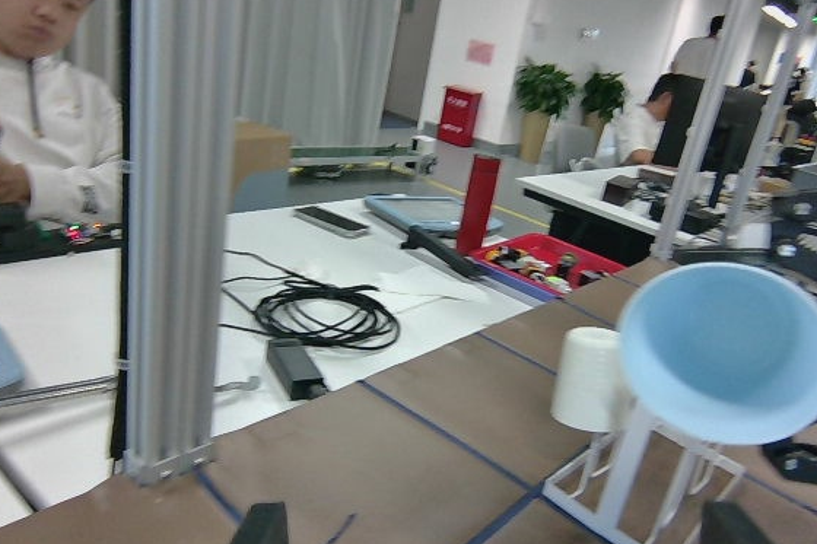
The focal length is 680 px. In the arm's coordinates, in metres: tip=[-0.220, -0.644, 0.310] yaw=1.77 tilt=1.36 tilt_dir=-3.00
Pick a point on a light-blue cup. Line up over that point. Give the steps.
Light-blue cup: at (731, 353)
Going straight down, the gripper lands: below the image
Gap right in the image ~ 0.140 m
Gap up in the image ~ 0.183 m
Image right, in the arm's axes = (cos(yaw), sin(yaw)) = (cos(1.77), sin(1.77)) = (-0.198, 0.980)
Image up, in the arm's axes = (-sin(yaw), cos(yaw)) = (-0.980, -0.198)
Move = gap right * image right + gap up * image up = 0.140 * (-0.198, 0.980) + 0.183 * (-0.980, -0.198) = (-0.207, 0.101) m
Target = tip + move = (-0.220, -0.644) + (-0.207, 0.101) = (-0.427, -0.543) m
Length of the move = sqrt((-0.207)**2 + 0.101**2) = 0.230 m
Lined up before the move (within 0.02 m)? 0.230 >= 0.02, so no
